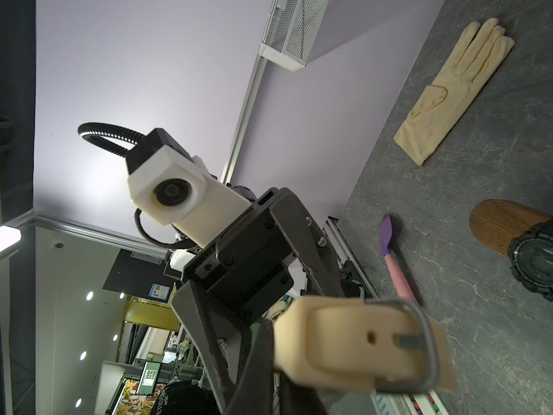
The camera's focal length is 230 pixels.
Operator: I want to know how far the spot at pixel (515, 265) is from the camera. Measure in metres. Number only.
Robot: 0.220
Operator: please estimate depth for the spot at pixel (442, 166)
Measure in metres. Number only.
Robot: 0.435
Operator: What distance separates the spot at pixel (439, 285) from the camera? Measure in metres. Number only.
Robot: 0.383
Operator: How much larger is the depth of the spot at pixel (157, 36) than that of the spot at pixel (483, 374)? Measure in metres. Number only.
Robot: 0.271
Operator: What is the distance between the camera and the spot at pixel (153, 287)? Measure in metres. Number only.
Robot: 0.872
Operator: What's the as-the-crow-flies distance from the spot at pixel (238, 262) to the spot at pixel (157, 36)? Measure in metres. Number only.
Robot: 0.657
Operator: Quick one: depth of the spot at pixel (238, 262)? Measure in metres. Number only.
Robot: 0.165
